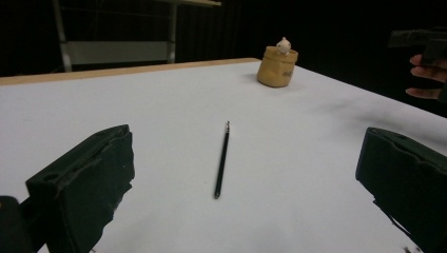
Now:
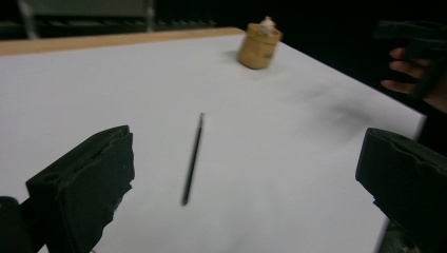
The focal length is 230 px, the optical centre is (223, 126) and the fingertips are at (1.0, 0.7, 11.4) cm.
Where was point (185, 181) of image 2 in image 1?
[216, 177]
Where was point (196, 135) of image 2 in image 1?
[224, 139]
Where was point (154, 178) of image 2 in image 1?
[184, 175]
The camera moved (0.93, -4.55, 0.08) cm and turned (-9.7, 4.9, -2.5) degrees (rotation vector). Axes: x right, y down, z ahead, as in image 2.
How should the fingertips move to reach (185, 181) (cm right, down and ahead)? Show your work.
Match in image 1: (216, 177)
Lens distortion: small
With the camera's turn undone = (216, 177) rotated by (9.7, -4.9, 2.5) degrees = (195, 137)
Shift in y = 137 - 181 = -44 px
Pixels from centre = 137 - 126 = 11 px
Depth = (focal length · move down - pixels from centre · move ahead) / shift = (230 · (-4.55) - 11 · 0.08) / (-44) = (-1046.5 - 0.88) / (-44) = -1047.38 / (-44) = 23.8 cm
Right of the camera = (x - centre x) · depth / focal length = (185 - 223) · 23.8 / 230 = -3.9 cm
Down from the camera = (y - centre y) · depth / focal length = (181 - 126) · 23.8 / 230 = 5.7 cm
Offset = (right, down, depth) - fingertips = (-3.9, 5.7, 23.8) - (1.0, 0.7, 11.4) = (-4.9, 5.0, 12.4) cm
Between the fingers? no
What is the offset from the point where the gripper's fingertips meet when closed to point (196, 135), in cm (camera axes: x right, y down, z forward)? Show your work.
Match in image 1: (224, 139)
Lens distortion: small
With the camera's turn undone = (224, 139) rotated by (9.7, -4.9, 2.5) degrees = (204, 100)
Shift in y = 100 - 135 = -35 px
Pixels from centre = 100 - 126 = -26 px
Depth = (focal length · move down - pixels from centre · move ahead) / shift = (230 · (-4.55) - (-26) · 0.08) / (-35) = (-1046.5 - (-2.08)) / (-35) = -1044.42 / (-35) = 29.8 cm
Right of the camera = (x - centre x) · depth / focal length = (196 - 223) · 29.8 / 230 = -3.5 cm
Down from the camera = (y - centre y) · depth / focal length = (135 - 126) · 29.8 / 230 = 1.2 cm
Offset = (right, down, depth) - fingertips = (-3.5, 1.2, 29.8) - (1.0, 0.7, 11.4) = (-4.5, 0.5, 18.4) cm
Between the fingers? no
